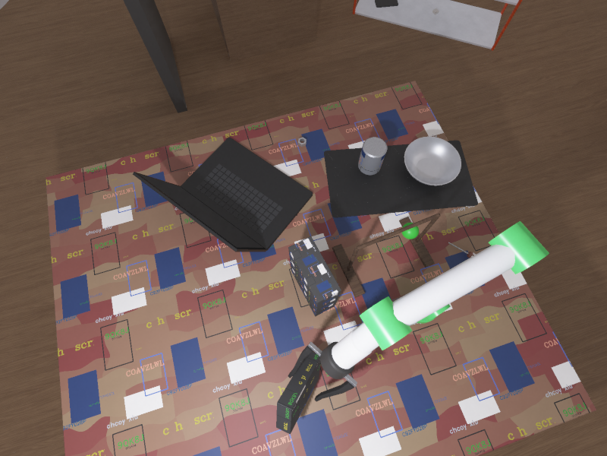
Query: Please report the distance between the lens and the spot at pixel (101, 45). Measure in cm. Digits only.
Result: 223.3
Query: What's the distance from my viewpoint to the box at pixel (313, 276) in cm? Digits only.
Result: 85.2
Query: From where the camera stands, is the bowl at pixel (432, 161) or the spot at pixel (131, 419) closer?
Result: spot at pixel (131, 419)
